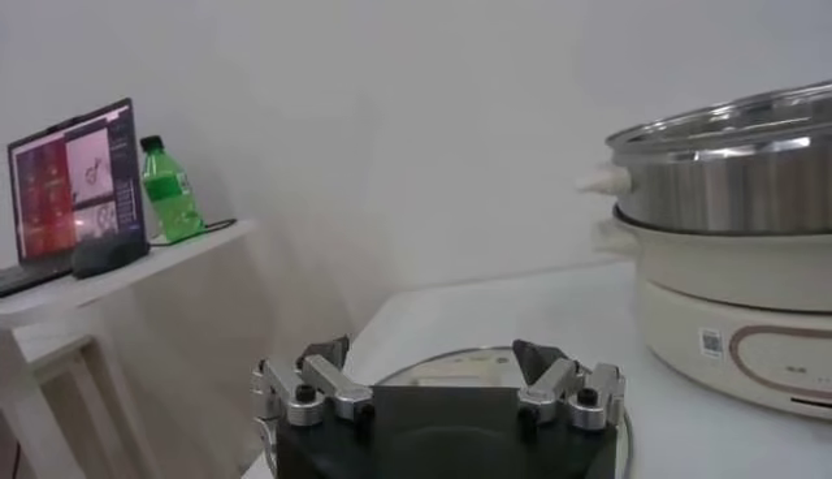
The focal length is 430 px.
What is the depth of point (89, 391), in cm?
125.0
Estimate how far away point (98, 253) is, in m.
0.545
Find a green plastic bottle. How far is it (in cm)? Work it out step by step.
Location: (169, 190)
Edge pixels: (147, 194), (186, 180)
Apparent size = sqrt((186 - 147)^2 + (194 - 180)^2) = 41 px
Actual size: about 6.2 cm
Depth = focal length * actual size / apparent size = 430 * 6.2 / 41 = 65.0 cm
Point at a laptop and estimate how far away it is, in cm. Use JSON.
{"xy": [73, 163], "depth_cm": 81.3}
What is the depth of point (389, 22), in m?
0.703
